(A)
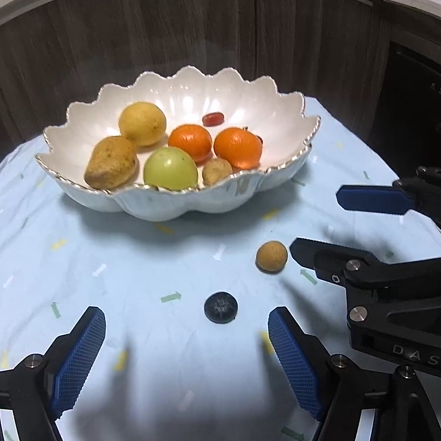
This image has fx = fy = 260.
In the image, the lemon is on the left.
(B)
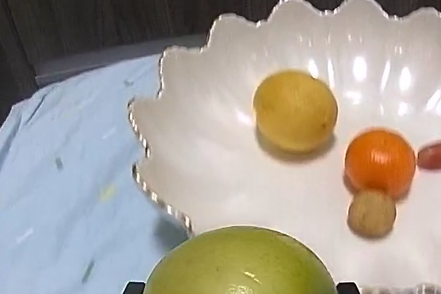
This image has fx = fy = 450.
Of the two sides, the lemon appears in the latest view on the right.
